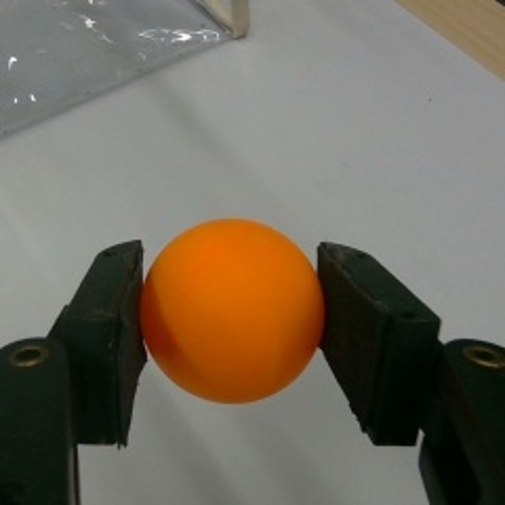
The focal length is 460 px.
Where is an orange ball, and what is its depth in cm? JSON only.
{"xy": [232, 310], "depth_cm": 7.7}
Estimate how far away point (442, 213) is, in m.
0.216
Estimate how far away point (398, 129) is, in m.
0.240
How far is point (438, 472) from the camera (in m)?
0.066
